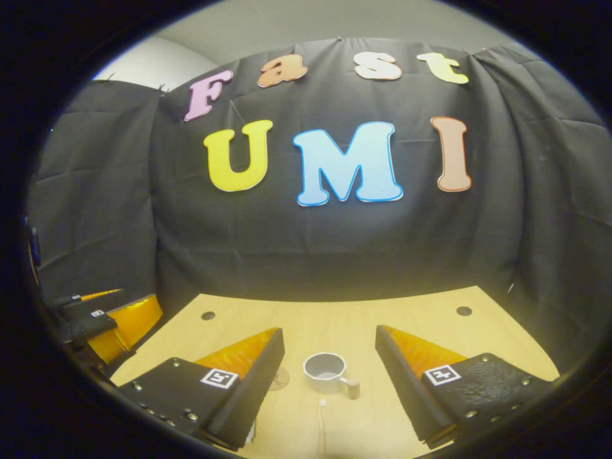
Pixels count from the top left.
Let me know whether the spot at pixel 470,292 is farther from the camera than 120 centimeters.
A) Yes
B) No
B
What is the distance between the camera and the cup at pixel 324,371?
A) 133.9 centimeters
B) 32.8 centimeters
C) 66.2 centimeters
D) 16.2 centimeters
B
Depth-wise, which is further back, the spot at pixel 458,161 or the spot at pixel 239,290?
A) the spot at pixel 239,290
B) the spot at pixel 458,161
A
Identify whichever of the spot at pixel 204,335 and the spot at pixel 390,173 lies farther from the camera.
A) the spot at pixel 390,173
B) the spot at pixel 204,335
A
